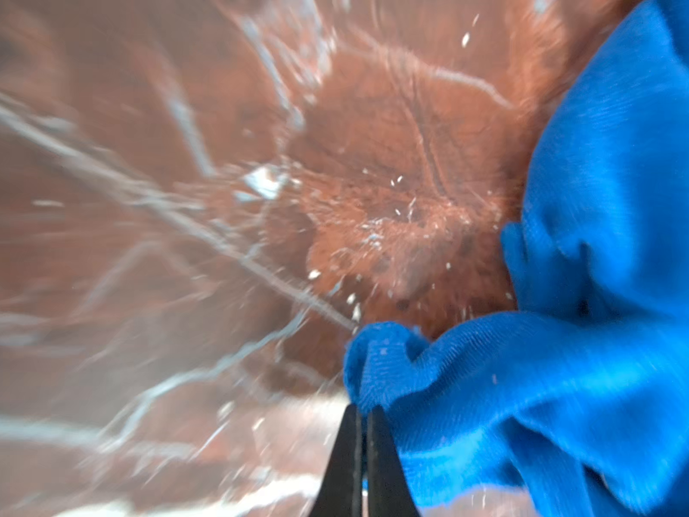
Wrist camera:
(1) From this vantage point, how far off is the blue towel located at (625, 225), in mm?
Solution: 88
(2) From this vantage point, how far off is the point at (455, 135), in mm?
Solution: 98
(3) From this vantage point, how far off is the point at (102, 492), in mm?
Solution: 118
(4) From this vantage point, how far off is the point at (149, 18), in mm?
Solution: 91
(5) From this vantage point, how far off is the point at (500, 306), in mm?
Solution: 110
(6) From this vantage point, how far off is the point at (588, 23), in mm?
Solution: 92
